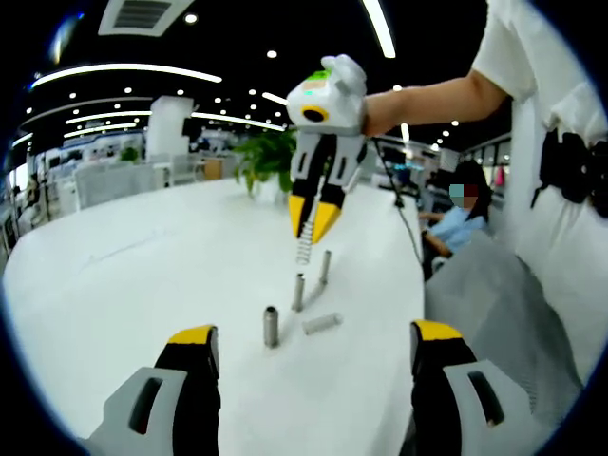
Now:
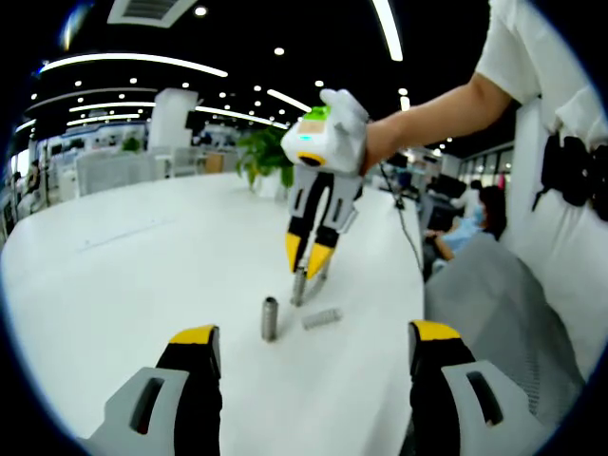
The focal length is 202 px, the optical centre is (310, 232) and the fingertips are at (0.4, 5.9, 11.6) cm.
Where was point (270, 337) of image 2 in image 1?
[272, 344]
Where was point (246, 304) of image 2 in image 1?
[247, 313]
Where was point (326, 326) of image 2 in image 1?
[327, 331]
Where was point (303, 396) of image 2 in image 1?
[305, 400]
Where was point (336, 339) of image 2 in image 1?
[337, 343]
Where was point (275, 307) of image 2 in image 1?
[275, 316]
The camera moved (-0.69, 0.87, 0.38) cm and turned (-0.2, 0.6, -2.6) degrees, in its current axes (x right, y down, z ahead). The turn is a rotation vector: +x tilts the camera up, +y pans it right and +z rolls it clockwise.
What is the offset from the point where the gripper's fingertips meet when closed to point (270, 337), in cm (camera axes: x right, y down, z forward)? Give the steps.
Match in image 1: (272, 344)
Lens distortion: too large to triangulate
Depth by eye: about 20.0 cm
Right of the camera: about -4.5 cm
Down from the camera: about 11.7 cm
From the fingertips = (right, down, depth) - fingertips = (-4.5, 11.7, 20.0) - (0.4, 5.9, 11.6) = (-4.9, 5.8, 8.4) cm
Between the fingers? no
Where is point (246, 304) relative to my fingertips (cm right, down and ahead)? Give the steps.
Match in image 1: (247, 313)
Lens distortion: small
Without the rotation = (247, 313) rotated by (0.2, -0.6, 2.6) degrees = (241, 309)
Shift in x = 241 - 246 = -5 px, too small to triangulate
Depth by eye: about 24.5 cm
Right of the camera: about -8.4 cm
Down from the camera: about 9.4 cm
From the fingertips = (right, down, depth) - fingertips = (-8.4, 9.4, 24.5) - (0.4, 5.9, 11.6) = (-8.8, 3.5, 12.9) cm
Between the fingers? no
